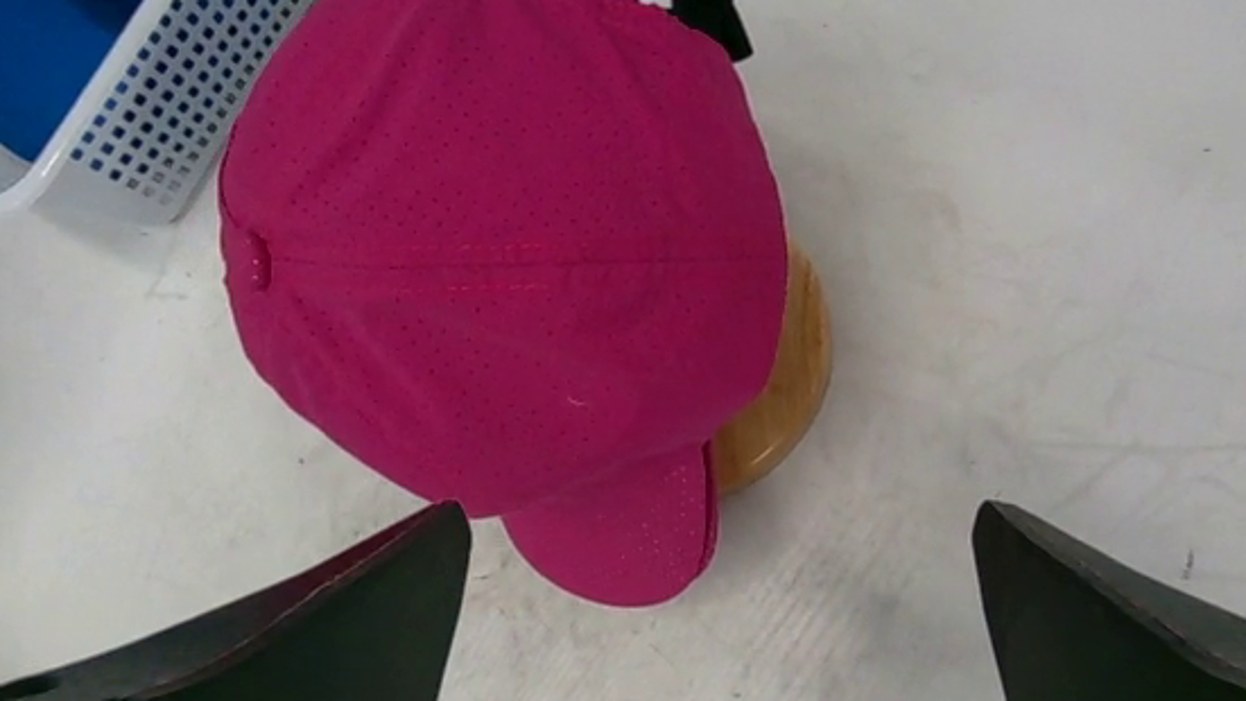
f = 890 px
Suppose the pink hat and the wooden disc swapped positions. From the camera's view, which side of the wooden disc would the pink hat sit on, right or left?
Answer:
right
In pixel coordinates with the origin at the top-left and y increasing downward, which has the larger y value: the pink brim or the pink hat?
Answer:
the pink brim
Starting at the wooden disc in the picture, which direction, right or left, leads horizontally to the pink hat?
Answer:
left
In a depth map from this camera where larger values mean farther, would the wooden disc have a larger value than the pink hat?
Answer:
yes
